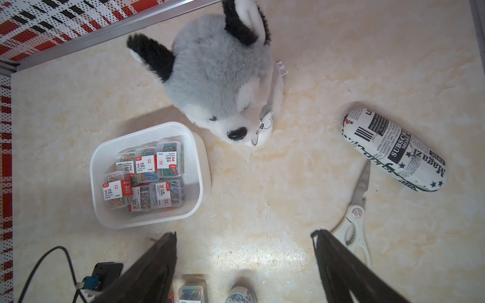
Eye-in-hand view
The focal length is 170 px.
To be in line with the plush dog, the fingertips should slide 23 mm left.
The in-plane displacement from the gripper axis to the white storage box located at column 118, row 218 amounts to 268 mm left and 194 mm down.
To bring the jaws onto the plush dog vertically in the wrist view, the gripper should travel 78 mm up.
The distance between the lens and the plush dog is 138 mm.
